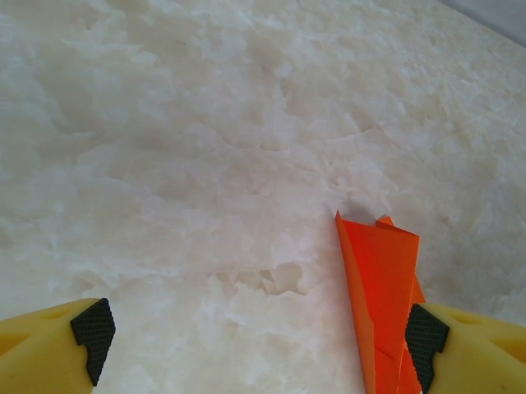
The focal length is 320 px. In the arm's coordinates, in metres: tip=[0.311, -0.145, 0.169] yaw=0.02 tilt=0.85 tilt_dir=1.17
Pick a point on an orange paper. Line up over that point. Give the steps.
Orange paper: at (380, 252)
Going straight down, the gripper lands at: (166, 306)
Error right in the picture ≈ 0.154 m
Error up in the picture ≈ 0.041 m
Picture right, in the arm's axes = (cos(yaw), sin(yaw)) = (cos(0.02), sin(0.02)) = (1.000, 0.020)
Picture up, in the arm's axes = (-sin(yaw), cos(yaw)) = (-0.020, 1.000)
Move = error right × picture right + error up × picture up = 0.154 × (1.000, 0.020) + 0.041 × (-0.020, 1.000) = (0.153, 0.044) m
Goal = tip + move = (0.311, -0.145) + (0.153, 0.044) = (0.464, -0.101) m
Length of the move = √(0.153² + 0.044²) = 0.159 m
Already lined up (within 0.02 m)? 0.159 ≥ 0.02, so no
